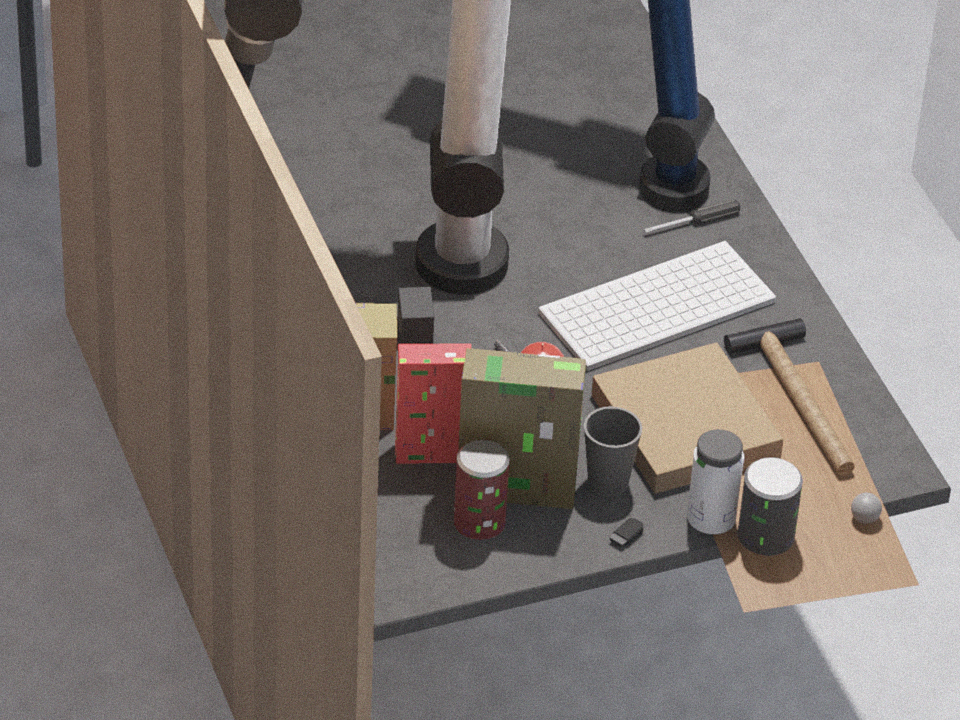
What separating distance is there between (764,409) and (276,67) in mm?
968

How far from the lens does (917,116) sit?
6.509 meters

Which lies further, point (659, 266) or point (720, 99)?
point (720, 99)

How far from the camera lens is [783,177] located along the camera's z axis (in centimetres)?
637.2

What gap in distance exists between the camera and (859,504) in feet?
15.473

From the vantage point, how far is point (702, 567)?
5682 mm

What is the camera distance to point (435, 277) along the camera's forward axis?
502.0 centimetres

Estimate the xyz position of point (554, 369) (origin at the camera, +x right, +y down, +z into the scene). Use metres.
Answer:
(0.094, 0.012, 4.618)

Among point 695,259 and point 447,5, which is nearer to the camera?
point 695,259

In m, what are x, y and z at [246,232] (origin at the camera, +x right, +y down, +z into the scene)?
(-0.297, -0.162, 4.677)

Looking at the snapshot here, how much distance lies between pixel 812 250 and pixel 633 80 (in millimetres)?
941

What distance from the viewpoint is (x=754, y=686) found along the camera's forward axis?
18.065ft

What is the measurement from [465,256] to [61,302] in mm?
1248

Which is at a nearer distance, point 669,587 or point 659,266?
point 659,266

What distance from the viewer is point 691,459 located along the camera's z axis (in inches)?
187.47

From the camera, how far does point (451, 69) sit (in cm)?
481.5

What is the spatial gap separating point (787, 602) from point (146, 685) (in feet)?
4.011
